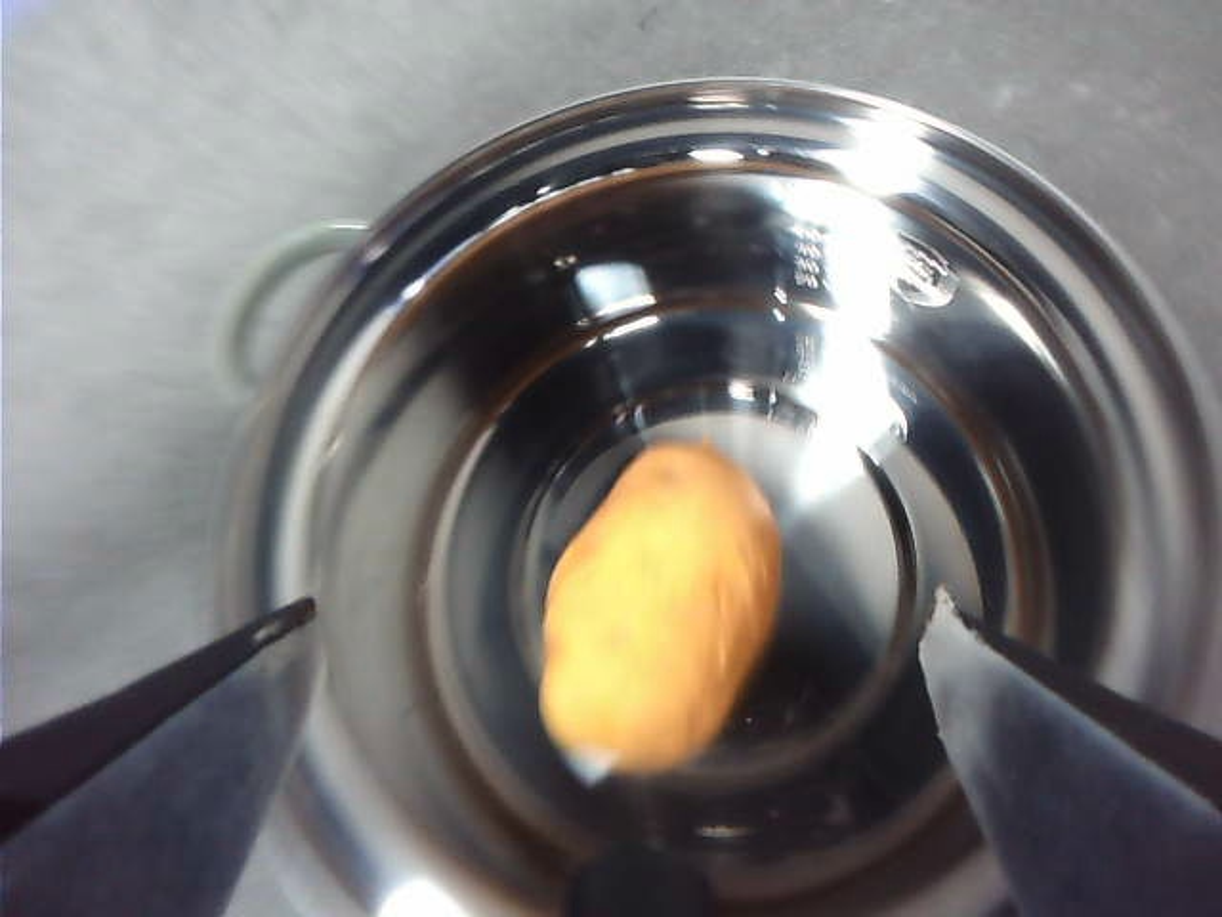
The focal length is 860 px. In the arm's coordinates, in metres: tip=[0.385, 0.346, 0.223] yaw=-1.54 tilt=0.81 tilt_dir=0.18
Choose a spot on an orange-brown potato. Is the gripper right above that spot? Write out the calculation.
Orange-brown potato: pixel (659, 602)
Spot straight below the gripper: (677, 711)
Offset right in the image ≈ -0.004 m
Offset up in the image ≈ 0.027 m
Image right, in the arm's axes = (cos(yaw), sin(yaw)) = (cos(-1.54), sin(-1.54)) = (0.031, -1.000)
Image up, in the arm's axes = (-sin(yaw), cos(yaw)) = (1.000, 0.031)
Move = offset right · image right + offset up · image up = -0.004 · (0.031, -1.000) + 0.027 · (1.000, 0.031) = (0.027, 0.005) m
Target = tip + move = (0.385, 0.346) + (0.027, 0.005) = (0.412, 0.351) m
Distance to move = √(0.027² + 0.005²) = 0.027 m
Lined up (within 0.02 m)? 0.027 ≥ 0.02, so no
